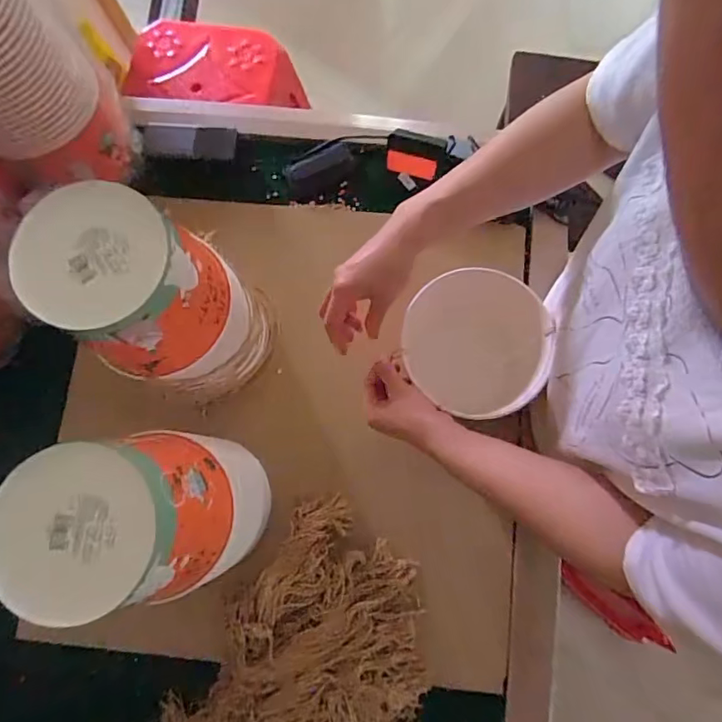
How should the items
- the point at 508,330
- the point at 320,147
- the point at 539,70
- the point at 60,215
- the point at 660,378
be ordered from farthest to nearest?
the point at 539,70, the point at 320,147, the point at 508,330, the point at 60,215, the point at 660,378

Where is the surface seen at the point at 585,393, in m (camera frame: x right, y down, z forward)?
(0.187, 0.027, 0.415)

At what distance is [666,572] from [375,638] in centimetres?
34.5

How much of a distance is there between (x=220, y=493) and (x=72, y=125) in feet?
1.61

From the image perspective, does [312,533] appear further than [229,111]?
No

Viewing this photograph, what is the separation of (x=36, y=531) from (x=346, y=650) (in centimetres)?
34.5

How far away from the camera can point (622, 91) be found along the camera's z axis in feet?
1.23

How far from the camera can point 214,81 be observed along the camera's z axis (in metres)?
0.97

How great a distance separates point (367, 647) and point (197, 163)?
2.153 feet

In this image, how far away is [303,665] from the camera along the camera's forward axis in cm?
54.9

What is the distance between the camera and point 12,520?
37.9 cm

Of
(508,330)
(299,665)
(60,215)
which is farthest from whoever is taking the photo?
(508,330)

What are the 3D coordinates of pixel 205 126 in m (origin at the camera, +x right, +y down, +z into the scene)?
(-0.218, -0.330, 0.719)

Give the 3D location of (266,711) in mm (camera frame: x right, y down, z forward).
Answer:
(-100, 373, 540)

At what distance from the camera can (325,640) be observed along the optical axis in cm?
55.8

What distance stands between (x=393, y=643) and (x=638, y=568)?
31.9 centimetres

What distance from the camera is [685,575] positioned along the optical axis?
0.33 metres

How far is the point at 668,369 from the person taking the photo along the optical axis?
313 mm

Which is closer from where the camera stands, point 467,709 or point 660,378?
point 660,378

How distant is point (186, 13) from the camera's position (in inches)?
76.55

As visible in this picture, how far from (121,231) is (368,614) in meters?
0.47

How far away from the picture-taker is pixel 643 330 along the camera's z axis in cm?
33.7
